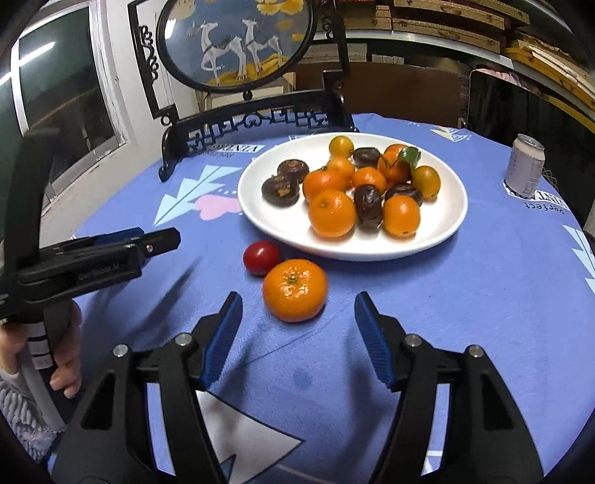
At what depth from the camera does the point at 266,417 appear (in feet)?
0.354

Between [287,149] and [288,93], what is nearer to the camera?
[287,149]

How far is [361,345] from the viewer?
0.138 meters

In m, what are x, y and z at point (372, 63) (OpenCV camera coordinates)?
(0.345, -0.795, 0.793)

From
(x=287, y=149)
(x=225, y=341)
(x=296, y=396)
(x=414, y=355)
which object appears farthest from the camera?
(x=287, y=149)

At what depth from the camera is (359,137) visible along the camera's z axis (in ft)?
1.060

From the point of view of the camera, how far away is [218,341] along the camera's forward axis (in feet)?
0.263

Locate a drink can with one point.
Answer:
(526, 164)

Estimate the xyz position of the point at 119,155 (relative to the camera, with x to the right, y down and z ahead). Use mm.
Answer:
(-989, -450, 925)

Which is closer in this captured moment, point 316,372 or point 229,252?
point 316,372

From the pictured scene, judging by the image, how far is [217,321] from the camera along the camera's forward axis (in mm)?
90

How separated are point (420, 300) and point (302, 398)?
11.2 cm

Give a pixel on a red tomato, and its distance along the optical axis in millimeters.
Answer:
(261,257), 178 millimeters

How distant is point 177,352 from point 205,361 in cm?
1.1

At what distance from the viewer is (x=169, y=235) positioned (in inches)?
6.46

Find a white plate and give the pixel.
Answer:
[260,209]

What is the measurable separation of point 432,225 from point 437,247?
0.023 meters

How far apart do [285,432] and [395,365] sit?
91mm

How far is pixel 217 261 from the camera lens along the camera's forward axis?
0.210m

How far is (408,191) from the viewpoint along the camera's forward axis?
206 millimetres
